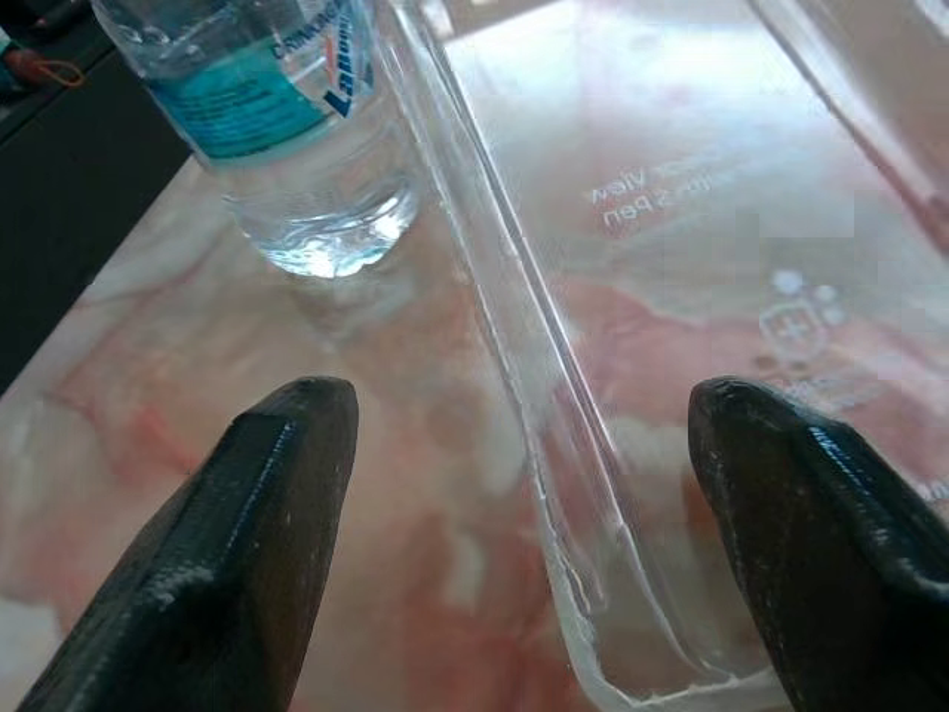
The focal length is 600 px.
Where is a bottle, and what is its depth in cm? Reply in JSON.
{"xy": [269, 85], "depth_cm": 12.5}
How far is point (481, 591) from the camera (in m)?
0.110
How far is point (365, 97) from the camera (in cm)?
14.3
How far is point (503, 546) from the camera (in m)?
0.114
